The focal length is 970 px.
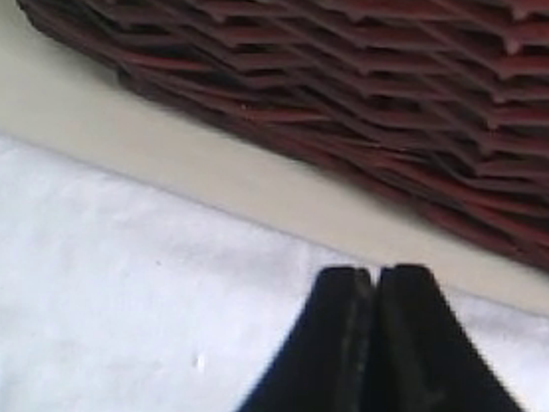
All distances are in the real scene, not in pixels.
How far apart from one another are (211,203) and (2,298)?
0.070m

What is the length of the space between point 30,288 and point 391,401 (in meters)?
0.249

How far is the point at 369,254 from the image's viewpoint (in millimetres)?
320

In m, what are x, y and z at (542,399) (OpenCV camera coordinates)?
(0.079, 0.057, 0.295)

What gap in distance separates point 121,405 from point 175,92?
0.321ft

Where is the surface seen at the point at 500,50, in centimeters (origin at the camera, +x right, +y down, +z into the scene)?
(5.0, -3.4, 21.3)

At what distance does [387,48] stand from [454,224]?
0.275ft

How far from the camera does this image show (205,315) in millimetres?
316

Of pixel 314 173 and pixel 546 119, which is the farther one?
pixel 314 173

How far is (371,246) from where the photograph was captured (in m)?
0.321

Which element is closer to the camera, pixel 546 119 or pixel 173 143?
pixel 546 119

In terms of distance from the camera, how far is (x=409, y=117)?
0.268 meters

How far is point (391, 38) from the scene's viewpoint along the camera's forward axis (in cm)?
23.1

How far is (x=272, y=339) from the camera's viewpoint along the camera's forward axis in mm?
311

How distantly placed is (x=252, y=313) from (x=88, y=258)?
0.058 meters

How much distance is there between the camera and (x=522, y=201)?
28.3cm

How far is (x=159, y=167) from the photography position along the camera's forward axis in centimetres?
34.2

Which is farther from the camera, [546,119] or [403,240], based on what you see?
[403,240]

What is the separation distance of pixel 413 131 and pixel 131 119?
116 millimetres

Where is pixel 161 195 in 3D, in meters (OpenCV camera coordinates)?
(-0.038, -0.004, 0.336)

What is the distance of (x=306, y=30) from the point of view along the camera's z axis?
0.827 feet
